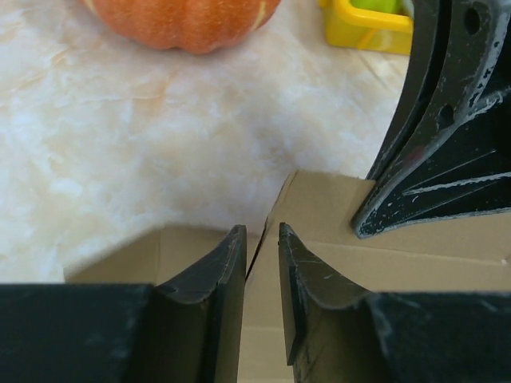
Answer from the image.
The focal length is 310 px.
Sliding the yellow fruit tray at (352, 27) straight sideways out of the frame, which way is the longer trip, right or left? Left.
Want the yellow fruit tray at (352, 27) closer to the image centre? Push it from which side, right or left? Right.
